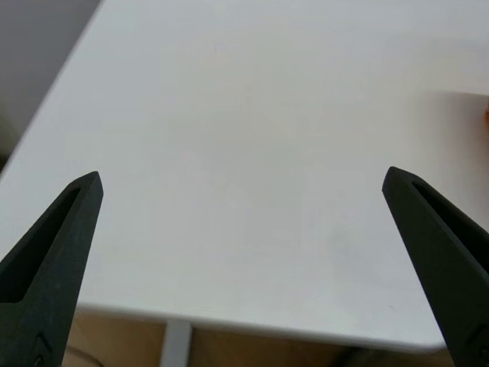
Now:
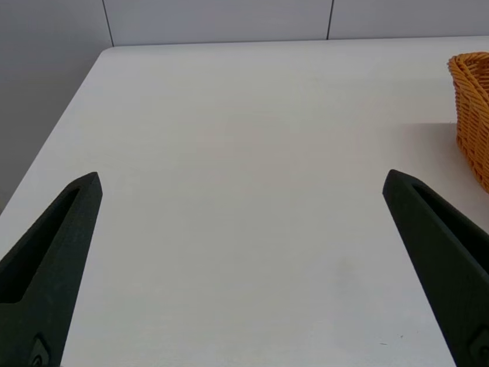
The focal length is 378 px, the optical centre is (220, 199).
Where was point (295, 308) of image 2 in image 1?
[298, 270]
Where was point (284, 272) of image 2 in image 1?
[292, 233]
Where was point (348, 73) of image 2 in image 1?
[386, 23]
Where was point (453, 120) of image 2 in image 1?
[486, 93]
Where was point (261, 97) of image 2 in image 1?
[290, 41]
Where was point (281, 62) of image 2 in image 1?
[316, 0]
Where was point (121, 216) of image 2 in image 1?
[138, 158]
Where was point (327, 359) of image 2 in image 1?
[321, 320]
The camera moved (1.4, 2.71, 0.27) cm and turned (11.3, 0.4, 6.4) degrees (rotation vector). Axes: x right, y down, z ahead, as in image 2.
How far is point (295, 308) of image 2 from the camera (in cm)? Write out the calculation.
Match in image 1: (298, 270)
Lens distortion: small
With the camera's turn undone = (298, 270) rotated by (-11.3, -0.4, -6.4) degrees = (312, 341)
Parallax in y = 341 - 308 = 33 px
Pixels from centre = 341 - 199 = 142 px
Depth = (focal length × move down - pixels from centre × move ahead) / parallax = (378 × 2.71 - 142 × 0.27) / 33 = (1024.38 - 38.34) / 33 = 986.04 / 33 = 29.9 cm
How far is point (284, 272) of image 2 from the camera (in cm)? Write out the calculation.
Match in image 1: (292, 233)
Lens distortion: small
With the camera's turn undone = (292, 233) rotated by (-11.3, -0.4, -6.4) degrees = (300, 302)
Parallax in y = 302 - 272 = 30 px
Pixels from centre = 302 - 199 = 103 px
Depth = (focal length × move down - pixels from centre × move ahead) / parallax = (378 × 2.71 - 103 × 0.27) / 30 = (1024.38 - 27.81) / 30 = 996.57 / 30 = 33.2 cm
